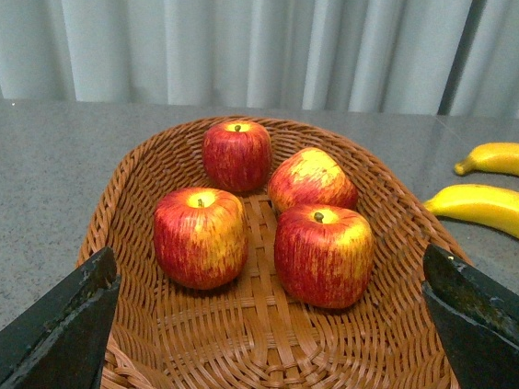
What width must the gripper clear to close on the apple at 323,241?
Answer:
6.4 centimeters
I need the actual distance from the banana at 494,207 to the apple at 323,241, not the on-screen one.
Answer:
23.6 centimeters
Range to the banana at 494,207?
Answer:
35.3 centimeters
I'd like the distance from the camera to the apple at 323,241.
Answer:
22.7 centimeters
